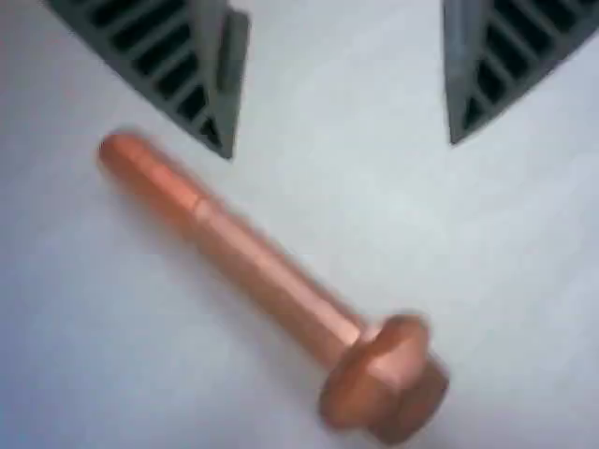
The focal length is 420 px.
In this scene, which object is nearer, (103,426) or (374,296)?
(374,296)

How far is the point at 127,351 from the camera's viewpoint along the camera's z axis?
0.222 meters

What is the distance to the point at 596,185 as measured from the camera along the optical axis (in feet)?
0.454

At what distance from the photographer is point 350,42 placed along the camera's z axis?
0.419ft

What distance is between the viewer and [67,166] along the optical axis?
166 mm

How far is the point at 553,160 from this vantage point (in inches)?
5.36

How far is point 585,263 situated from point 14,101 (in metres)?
0.214

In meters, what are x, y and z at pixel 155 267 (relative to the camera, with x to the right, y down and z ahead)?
(-0.059, 0.021, 0.188)

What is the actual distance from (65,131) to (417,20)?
127 mm

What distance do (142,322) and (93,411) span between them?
91 mm

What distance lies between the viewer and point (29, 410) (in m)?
0.266

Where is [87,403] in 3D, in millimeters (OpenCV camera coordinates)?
(-119, 109, 252)

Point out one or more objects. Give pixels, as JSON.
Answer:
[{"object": "copper bolt", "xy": [262, 282]}]

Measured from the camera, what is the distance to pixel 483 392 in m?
0.195

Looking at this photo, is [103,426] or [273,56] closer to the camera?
[273,56]

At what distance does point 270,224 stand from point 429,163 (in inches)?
2.49

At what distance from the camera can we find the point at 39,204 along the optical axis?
0.179 meters
